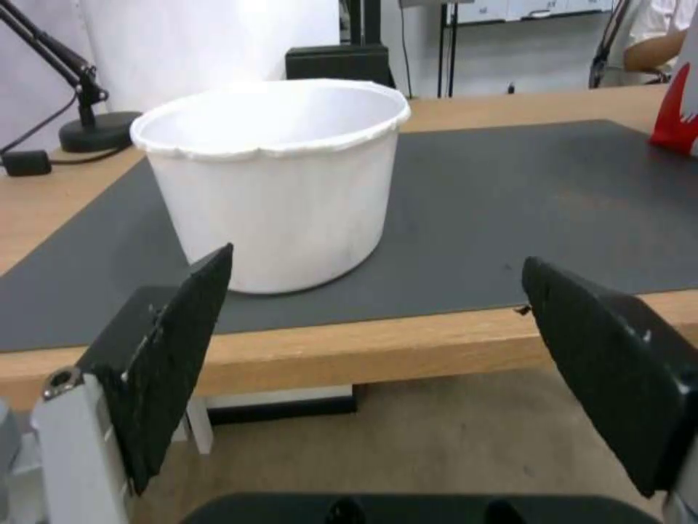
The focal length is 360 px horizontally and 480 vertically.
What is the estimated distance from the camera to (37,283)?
29.7 centimetres

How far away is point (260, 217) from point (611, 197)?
364 millimetres

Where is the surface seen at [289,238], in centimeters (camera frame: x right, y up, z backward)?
(-4.1, 1.3, -24.9)

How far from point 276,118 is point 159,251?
16.4 cm

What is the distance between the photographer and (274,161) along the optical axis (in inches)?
8.59

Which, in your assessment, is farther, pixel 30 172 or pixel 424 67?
pixel 424 67

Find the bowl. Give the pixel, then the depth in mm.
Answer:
(275, 181), 225 mm

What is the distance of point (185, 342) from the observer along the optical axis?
3.69 inches

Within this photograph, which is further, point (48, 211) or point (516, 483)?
point (516, 483)

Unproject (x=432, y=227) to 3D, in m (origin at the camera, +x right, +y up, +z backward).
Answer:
(0.082, 0.026, -0.343)

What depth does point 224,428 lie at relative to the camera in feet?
3.851

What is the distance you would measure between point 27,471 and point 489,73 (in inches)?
132.26

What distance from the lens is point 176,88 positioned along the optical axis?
30.56 inches

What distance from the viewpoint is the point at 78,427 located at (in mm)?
64

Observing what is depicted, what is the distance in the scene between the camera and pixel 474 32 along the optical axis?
9.228 feet

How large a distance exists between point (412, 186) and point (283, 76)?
0.493m

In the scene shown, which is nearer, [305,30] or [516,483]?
[305,30]

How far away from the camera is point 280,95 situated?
397mm
